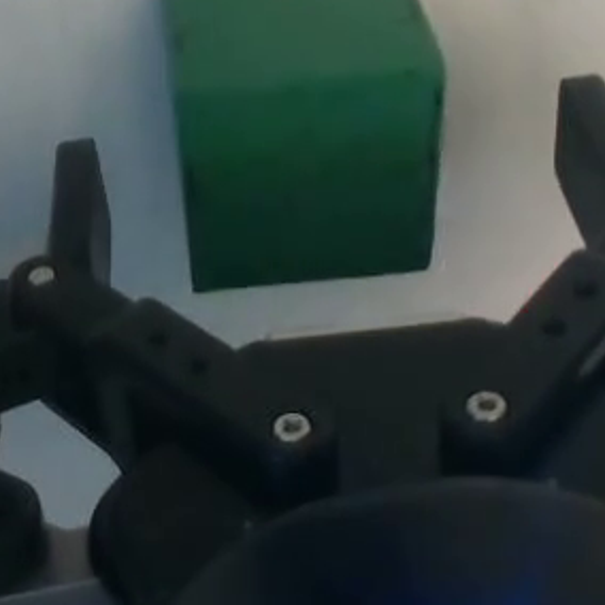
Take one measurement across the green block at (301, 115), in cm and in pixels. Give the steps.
Actual size ~ 4.8 cm
Edges: (175, 129), (444, 100)
Apparent size = sqrt((444 - 175)**2 + (129 - 100)**2) = 271 px
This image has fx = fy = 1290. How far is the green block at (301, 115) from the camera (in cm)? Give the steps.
Depth = focal length * actual size / apparent size = 1290 * 4.8 / 271 = 22.8 cm
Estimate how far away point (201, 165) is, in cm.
23.9
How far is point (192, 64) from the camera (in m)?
0.236
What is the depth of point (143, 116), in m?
0.292
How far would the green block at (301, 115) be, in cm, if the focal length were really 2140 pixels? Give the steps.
Depth = focal length * actual size / apparent size = 2140 * 4.8 / 271 = 37.9 cm
